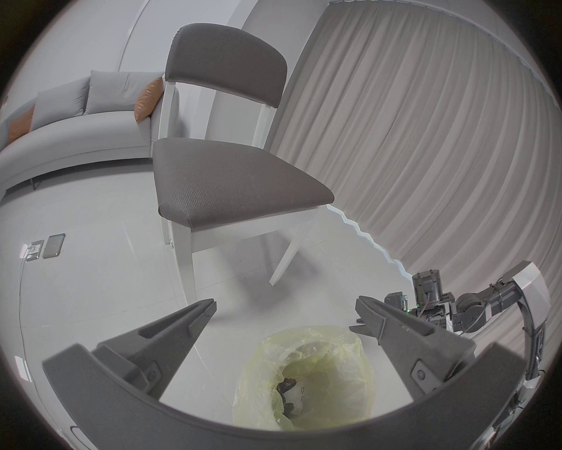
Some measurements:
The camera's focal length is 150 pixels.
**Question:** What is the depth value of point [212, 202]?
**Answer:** approx. 0.170 m

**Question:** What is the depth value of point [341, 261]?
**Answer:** approx. 0.920 m

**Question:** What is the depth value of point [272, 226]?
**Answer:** approx. 0.299 m

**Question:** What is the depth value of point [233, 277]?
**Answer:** approx. 0.578 m

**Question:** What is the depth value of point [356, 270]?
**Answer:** approx. 0.897 m

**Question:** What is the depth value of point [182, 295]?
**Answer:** approx. 0.440 m

